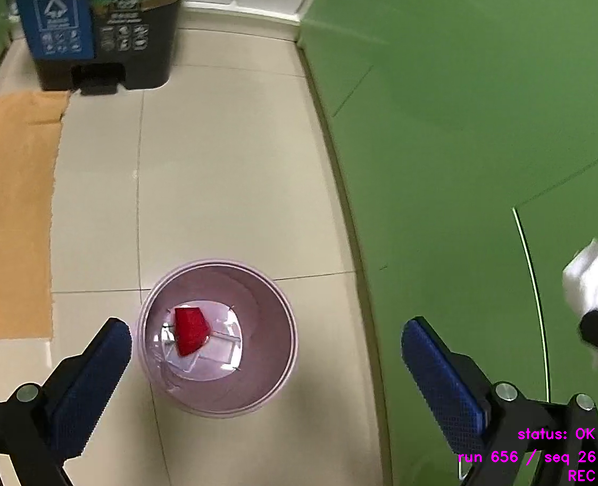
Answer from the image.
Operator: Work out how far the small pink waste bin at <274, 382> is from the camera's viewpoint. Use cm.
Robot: 42.0
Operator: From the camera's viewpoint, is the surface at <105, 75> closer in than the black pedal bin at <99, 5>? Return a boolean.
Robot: false
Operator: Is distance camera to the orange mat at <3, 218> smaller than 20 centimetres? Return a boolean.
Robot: false
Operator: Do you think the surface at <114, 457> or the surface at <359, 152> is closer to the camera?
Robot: surface at <114, 457>
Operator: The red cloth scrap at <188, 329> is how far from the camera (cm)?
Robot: 51.4
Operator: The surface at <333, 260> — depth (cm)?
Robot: 72.8
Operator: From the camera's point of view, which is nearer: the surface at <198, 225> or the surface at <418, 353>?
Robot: surface at <418, 353>
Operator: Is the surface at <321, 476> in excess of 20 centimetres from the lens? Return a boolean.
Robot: true
